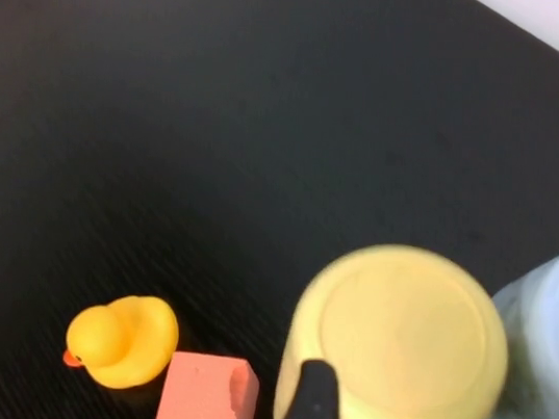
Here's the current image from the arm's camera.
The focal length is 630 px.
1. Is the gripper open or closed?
It isn't clear from this photo whether the gripper is open or closed.
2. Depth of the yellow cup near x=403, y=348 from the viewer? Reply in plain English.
The yellow cup near x=403, y=348 sits about 0.18 meters away.
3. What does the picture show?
A small yellow toy duck, a reddish block, a pale yellow rounded object and part of a whitish object sit on a dark surface, with a dark shape at the bottom edge.
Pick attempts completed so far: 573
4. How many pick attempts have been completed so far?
So far, 573 pick attempts have been completed.
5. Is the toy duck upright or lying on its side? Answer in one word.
Upright
